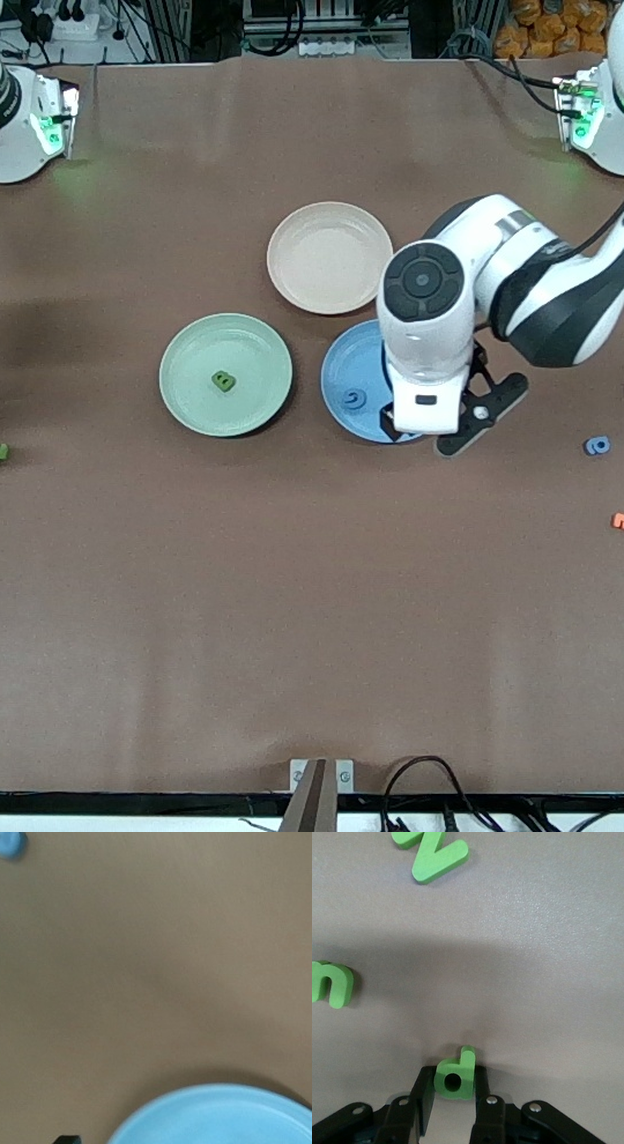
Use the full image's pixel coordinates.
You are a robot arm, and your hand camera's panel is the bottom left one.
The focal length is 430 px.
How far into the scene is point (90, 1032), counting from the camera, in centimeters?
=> Maybe 32.9cm.
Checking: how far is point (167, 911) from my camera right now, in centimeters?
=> Approximately 30.4cm.
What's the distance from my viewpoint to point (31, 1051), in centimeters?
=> Depth: 34.6cm.
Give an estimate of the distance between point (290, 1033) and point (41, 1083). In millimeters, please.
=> Roughly 190mm in a straight line.
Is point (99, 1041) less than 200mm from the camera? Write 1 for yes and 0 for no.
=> 0
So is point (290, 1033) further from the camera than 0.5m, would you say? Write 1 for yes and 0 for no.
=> 0
